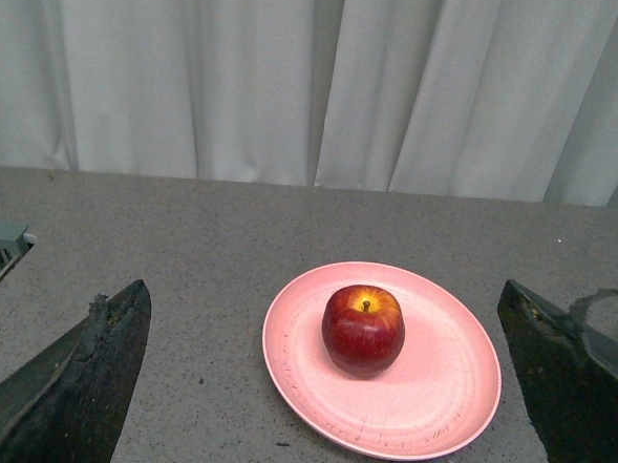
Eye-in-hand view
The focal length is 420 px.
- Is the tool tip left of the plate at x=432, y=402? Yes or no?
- Yes
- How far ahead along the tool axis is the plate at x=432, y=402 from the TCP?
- 0.164 m
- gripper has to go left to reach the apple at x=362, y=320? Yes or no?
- No
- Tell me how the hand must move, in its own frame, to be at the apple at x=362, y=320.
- Right by 0.060 m, down by 0.192 m, forward by 0.190 m
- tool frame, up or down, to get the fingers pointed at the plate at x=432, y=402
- Down
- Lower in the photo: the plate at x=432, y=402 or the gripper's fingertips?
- The plate at x=432, y=402
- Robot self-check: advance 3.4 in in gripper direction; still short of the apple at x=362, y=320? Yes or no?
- Yes
